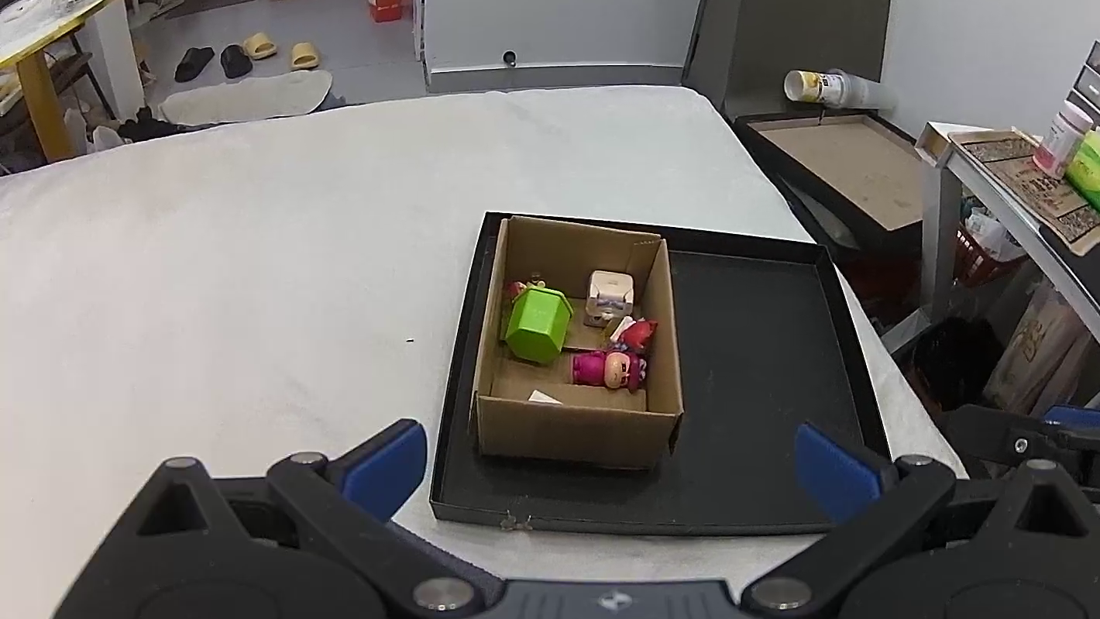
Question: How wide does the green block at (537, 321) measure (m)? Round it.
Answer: Roughly 0.05 meters.

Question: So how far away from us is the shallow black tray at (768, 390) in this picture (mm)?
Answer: Roughly 564 millimeters.

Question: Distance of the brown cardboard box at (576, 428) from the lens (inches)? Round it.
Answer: Roughly 17 inches.

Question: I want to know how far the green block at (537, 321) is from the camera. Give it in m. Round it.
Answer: Roughly 0.50 meters.

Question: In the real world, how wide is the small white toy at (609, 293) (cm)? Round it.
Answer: Roughly 4 centimeters.

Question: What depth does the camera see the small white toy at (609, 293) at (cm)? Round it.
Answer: Roughly 55 centimeters.

